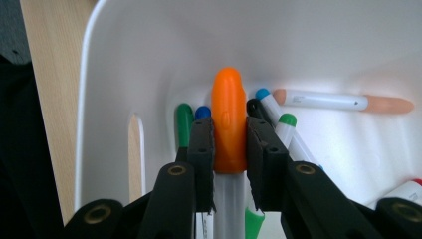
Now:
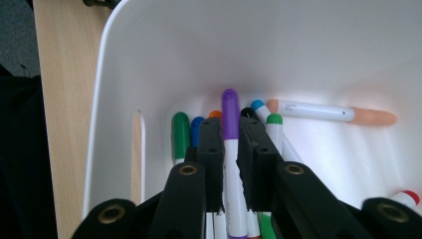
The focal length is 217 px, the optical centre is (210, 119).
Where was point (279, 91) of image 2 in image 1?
[286, 78]
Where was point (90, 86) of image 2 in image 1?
hidden
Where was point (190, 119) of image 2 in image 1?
[193, 109]
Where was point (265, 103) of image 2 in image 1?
[271, 92]
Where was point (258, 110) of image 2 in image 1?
[263, 99]
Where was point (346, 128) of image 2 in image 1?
[358, 117]
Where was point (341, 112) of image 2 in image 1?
[354, 101]
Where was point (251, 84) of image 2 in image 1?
[257, 72]
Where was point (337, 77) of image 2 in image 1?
[352, 63]
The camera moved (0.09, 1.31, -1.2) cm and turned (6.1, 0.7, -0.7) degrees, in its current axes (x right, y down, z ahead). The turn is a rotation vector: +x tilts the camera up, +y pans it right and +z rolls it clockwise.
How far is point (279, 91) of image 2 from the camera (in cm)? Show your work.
In image 1: (286, 78)
Lens distortion: small
Corrected for the turn = (286, 78) rotated by (-6.1, -0.7, 0.7) degrees = (282, 103)
Parallax in y = 103 - 91 = 12 px
Pixels from centre = 103 - 119 = -16 px
Depth = (focal length * move down - pixels from centre * move ahead) / parallax = (217 * 1.31 - (-16) * (-1.2)) / 12 = (284.27 - 19.2) / 12 = 265.07 / 12 = 22.1 cm
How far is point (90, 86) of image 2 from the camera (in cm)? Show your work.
In image 1: hidden, so can't triangulate
Depth ~ 23.4 cm
